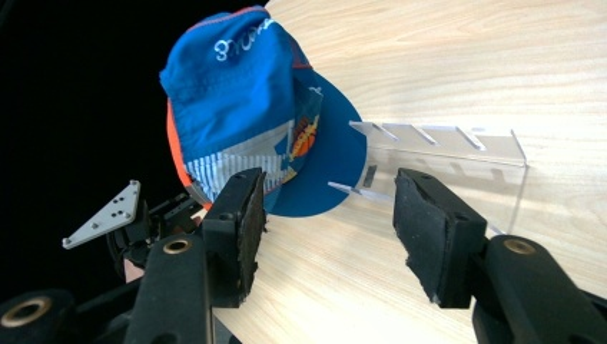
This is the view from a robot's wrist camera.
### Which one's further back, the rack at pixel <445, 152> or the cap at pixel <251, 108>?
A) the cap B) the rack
B) the rack

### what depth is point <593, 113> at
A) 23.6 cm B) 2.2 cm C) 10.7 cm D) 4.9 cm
A) 23.6 cm

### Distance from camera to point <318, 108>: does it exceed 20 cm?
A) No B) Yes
B) Yes

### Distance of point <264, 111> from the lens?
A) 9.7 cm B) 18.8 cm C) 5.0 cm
B) 18.8 cm

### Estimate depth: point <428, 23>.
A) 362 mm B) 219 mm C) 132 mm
A) 362 mm

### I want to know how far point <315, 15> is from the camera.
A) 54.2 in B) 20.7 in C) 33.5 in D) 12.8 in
B) 20.7 in

